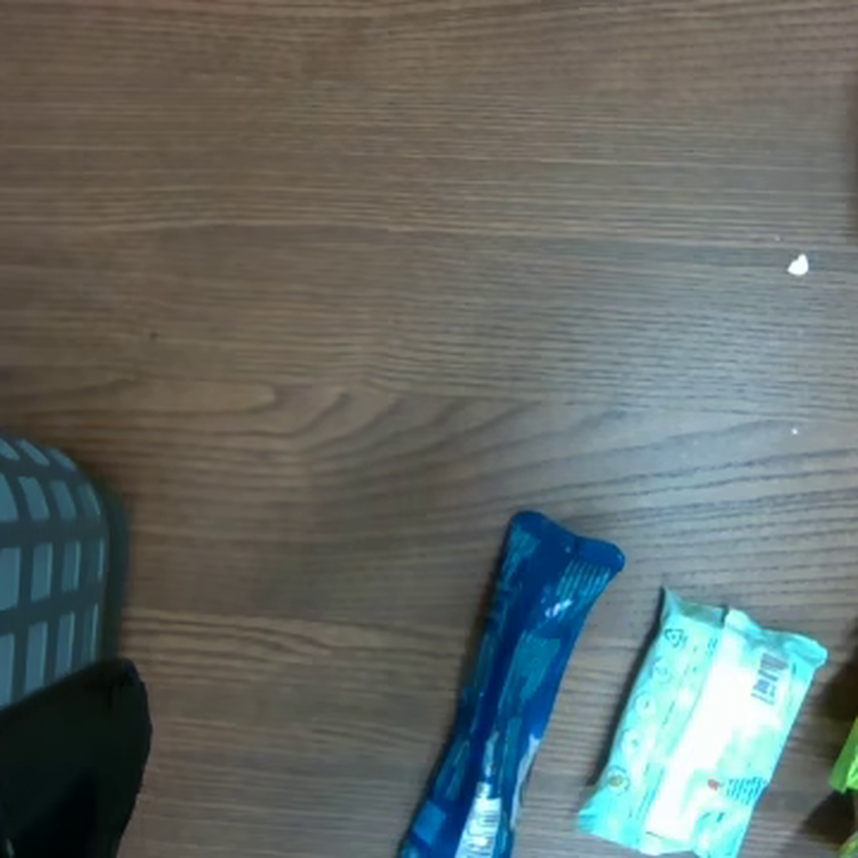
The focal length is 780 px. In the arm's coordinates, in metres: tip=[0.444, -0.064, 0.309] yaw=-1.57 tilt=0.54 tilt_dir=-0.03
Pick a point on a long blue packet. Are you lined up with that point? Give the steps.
Long blue packet: at (558, 568)
Going straight down, the gripper lands at: (532, 550)
Offset right in the image ≈ 0.013 m
Offset up in the image ≈ -0.007 m
Image right, in the arm's axes = (cos(yaw), sin(yaw)) = (cos(-1.57), sin(-1.57)) = (0.001, -1.000)
Image up, in the arm's axes = (-sin(yaw), cos(yaw)) = (1.000, 0.001)
Move = offset right · image right + offset up · image up = 0.013 · (0.001, -1.000) + (-0.007) · (1.000, 0.001) = (-0.007, -0.013) m
New position = tip + move = (0.444, -0.064) + (-0.007, -0.013) = (0.437, -0.077) m
Distance to move = √((-0.007)² + (-0.013)²) = 0.015 m
Lined up (within 0.02 m)? 0.015 < 0.02, so yes
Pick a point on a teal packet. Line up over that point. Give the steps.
Teal packet: at (723, 680)
Going straight down, the gripper lands at: (532, 550)
Offset right in the image ≈ 0.093 m
Offset up in the image ≈ -0.061 m
Image right, in the arm's axes = (cos(yaw), sin(yaw)) = (cos(-1.57), sin(-1.57)) = (0.001, -1.000)
Image up, in the arm's axes = (-sin(yaw), cos(yaw)) = (1.000, 0.001)
Move = offset right · image right + offset up · image up = 0.093 · (0.001, -1.000) + (-0.061) · (1.000, 0.001) = (-0.061, -0.093) m
New position = tip + move = (0.444, -0.064) + (-0.061, -0.093) = (0.383, -0.157) m
Distance to move = √((-0.061)² + (-0.093)²) = 0.111 m
Already lined up (within 0.02 m)? 0.111 ≥ 0.02, so no
